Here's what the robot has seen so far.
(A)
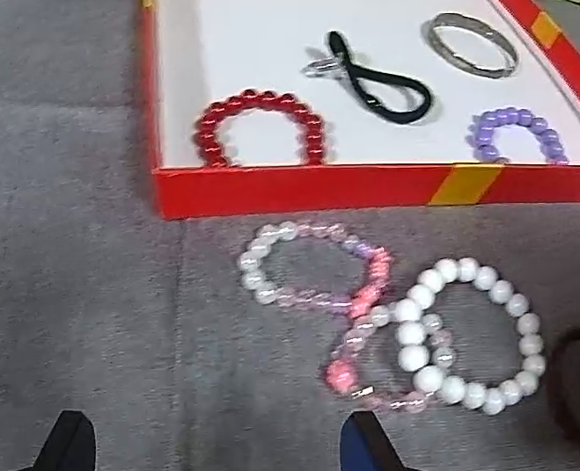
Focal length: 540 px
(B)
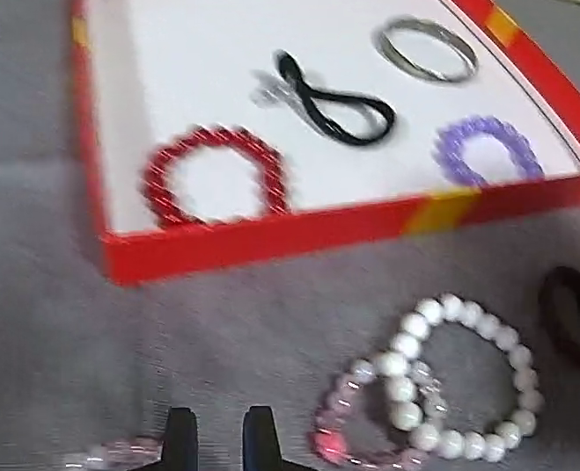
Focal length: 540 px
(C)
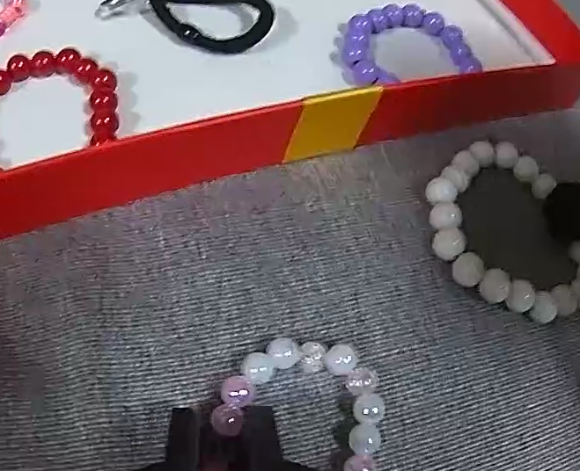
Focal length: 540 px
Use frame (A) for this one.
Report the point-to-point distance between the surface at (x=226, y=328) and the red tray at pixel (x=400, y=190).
3.8 in
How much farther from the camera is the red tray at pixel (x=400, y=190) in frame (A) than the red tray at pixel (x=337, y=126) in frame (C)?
2.7 in
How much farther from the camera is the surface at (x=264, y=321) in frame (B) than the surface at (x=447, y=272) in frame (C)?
1.5 in
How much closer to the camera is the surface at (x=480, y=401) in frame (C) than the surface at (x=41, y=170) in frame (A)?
3.5 in
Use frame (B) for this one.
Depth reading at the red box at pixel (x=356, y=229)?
8.4 in
